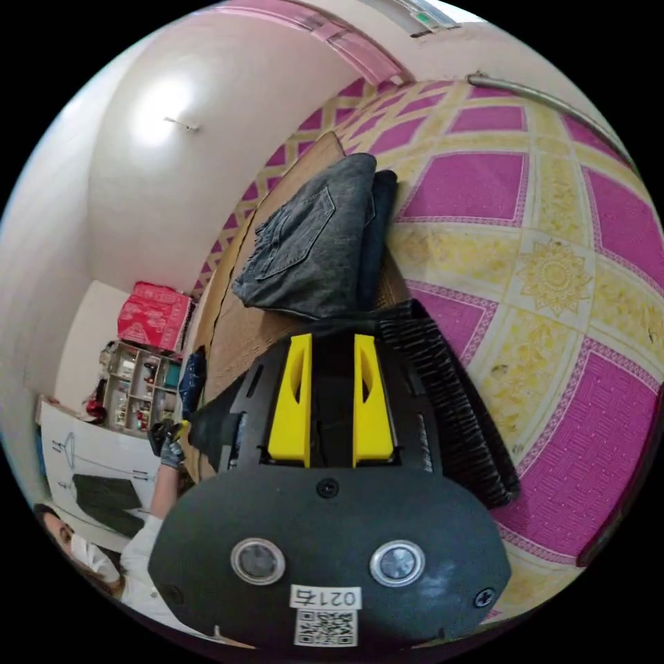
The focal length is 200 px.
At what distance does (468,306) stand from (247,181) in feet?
7.02

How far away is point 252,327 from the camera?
1.907 feet

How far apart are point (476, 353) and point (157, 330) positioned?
351.2 centimetres

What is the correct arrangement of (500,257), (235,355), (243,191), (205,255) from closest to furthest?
(500,257), (235,355), (243,191), (205,255)

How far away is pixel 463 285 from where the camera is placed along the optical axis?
0.618 feet

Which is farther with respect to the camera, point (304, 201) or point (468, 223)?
point (304, 201)

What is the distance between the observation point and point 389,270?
0.877ft

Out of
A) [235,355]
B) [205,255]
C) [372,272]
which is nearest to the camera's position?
[372,272]

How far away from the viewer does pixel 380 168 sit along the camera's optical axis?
0.36 m

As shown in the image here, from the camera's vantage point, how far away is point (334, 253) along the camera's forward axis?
241mm

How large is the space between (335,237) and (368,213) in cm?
7.0

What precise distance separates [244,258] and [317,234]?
0.97 meters

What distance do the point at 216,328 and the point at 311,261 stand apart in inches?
38.17

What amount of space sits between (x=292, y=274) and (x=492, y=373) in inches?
11.67

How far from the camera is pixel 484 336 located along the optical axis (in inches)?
6.34

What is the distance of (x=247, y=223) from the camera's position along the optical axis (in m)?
1.55

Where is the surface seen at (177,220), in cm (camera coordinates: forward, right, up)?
(159.0, -180.1, 135.7)

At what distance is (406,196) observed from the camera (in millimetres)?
284

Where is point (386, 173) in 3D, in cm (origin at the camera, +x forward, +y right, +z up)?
(28.8, 10.2, 31.3)

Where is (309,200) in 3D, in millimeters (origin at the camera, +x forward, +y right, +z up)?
(331, -47, 269)

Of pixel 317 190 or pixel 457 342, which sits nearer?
pixel 457 342

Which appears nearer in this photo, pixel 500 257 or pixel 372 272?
pixel 500 257

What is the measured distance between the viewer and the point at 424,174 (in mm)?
266
